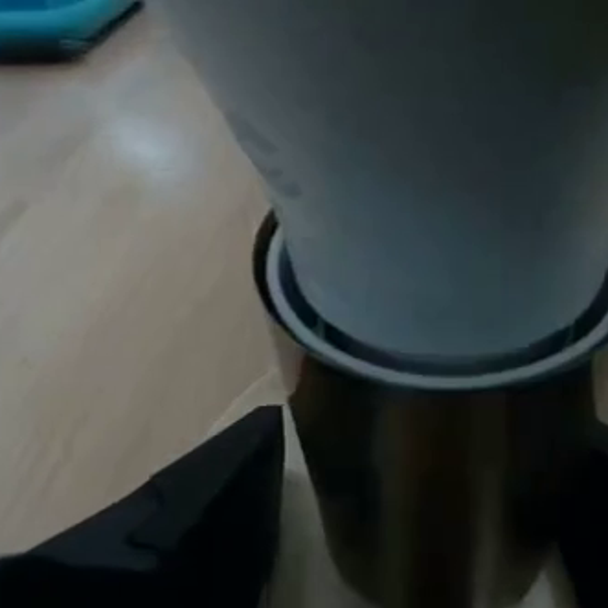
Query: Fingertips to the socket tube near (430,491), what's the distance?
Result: About 3.2 cm.
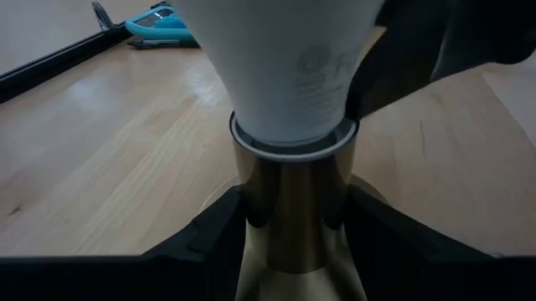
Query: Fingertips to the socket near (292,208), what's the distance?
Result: About 2.4 cm.
